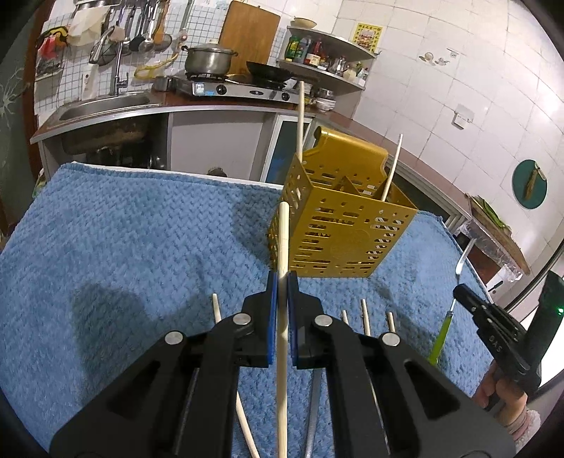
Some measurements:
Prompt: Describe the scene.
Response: A kitchen corner with white tiled walls, a counter with a pot and pan on a stove, and utensils hanging above. In front is a surface covered with a blue cloth, holding a yellow perforated basket and several pale sticks. Black gripper parts are visible at the bottom, and a hand holds another black device at the right.

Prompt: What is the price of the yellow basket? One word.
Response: Unknown

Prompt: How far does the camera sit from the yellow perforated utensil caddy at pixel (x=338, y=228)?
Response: 221 mm.

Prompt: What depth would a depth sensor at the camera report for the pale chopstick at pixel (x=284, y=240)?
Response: 133 mm.

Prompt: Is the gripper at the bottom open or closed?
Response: Nearly closed, around a stick

